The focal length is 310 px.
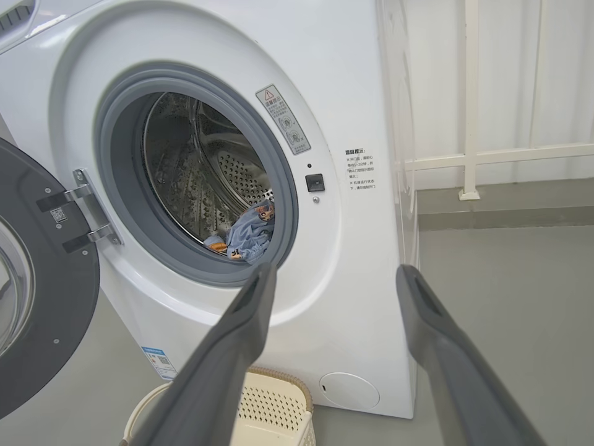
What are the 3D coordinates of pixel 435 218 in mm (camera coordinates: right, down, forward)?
(470, -14, 972)

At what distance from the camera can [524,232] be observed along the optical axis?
886 mm

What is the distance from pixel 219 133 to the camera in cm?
71.5

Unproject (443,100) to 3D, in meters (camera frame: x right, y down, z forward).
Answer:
(0.474, -0.394, 0.918)

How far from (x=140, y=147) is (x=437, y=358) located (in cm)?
54.2

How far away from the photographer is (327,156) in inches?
13.35

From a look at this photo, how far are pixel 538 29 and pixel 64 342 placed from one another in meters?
1.306

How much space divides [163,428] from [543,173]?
1.275 m

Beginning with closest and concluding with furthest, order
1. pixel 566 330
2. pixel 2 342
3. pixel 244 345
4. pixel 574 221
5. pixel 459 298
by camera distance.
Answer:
pixel 244 345
pixel 2 342
pixel 566 330
pixel 459 298
pixel 574 221

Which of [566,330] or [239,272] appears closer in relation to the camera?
[239,272]

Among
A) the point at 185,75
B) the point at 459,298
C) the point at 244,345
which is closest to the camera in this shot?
the point at 244,345

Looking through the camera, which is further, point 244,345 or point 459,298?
point 459,298

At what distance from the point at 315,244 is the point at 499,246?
2.454ft

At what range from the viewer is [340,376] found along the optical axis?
461mm

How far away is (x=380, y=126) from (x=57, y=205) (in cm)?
47.7

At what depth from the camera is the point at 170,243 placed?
0.541 metres

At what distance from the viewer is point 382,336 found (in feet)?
1.322

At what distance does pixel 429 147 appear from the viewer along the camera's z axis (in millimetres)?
995

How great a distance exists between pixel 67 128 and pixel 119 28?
0.622ft

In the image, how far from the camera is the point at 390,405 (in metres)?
0.452

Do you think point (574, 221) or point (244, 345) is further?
point (574, 221)

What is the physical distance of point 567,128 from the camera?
2.725 feet

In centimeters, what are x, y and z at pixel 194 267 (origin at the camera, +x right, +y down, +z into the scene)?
(-16.7, 7.4, 52.1)
